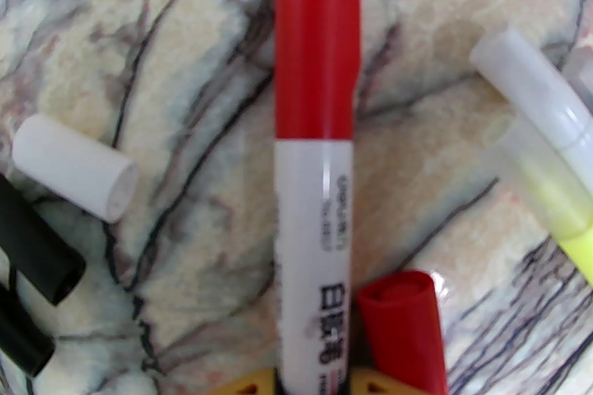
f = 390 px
Prompt: If this photo were mirrored left-to-right, would the white cap seen at (95, 177) then appear to the left of the white marker seen at (504, 57)?
A) no
B) yes
Response: A

Prompt: To bring the white cap seen at (95, 177) horizontally closer to the white marker seen at (504, 57), is moving it leftward in the image the wrong way?
A) no
B) yes
Response: B

